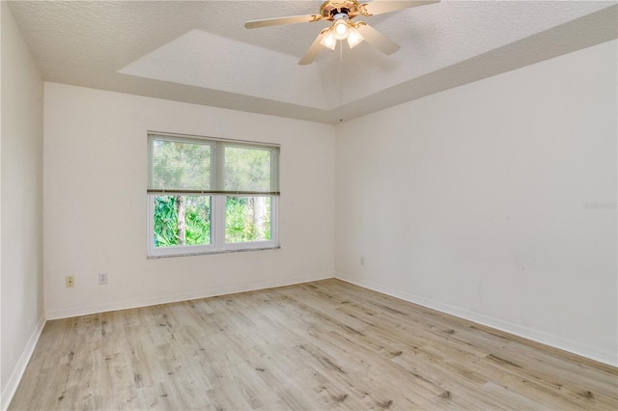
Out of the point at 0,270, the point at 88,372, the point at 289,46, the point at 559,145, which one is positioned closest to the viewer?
the point at 0,270

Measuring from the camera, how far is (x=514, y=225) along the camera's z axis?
3.03 meters

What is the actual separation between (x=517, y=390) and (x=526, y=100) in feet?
7.70

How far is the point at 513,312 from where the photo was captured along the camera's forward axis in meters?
3.03

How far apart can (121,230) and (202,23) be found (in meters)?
2.32

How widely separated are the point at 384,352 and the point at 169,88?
3299 millimetres

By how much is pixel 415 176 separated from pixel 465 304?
151 centimetres

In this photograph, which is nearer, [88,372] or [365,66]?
[88,372]

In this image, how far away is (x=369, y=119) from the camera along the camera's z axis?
455cm

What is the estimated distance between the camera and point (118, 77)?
3.22m

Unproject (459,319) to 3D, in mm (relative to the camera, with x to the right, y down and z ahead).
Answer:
(1534, 1169, 3367)

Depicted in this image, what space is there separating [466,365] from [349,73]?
3.10m

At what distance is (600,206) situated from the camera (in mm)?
2529

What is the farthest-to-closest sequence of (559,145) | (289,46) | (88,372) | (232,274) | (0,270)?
(232,274), (289,46), (559,145), (88,372), (0,270)

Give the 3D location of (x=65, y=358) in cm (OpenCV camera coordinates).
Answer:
(-185, 116, 250)

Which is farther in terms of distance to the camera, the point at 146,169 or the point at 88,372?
the point at 146,169

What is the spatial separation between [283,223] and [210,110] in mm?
1783

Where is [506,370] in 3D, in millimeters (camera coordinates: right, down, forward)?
(1412, 1184, 2355)

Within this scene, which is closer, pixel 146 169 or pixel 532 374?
pixel 532 374

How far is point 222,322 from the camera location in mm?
3260

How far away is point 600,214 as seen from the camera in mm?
2529

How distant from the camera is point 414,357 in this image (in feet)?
8.39

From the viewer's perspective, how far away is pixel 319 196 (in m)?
5.04
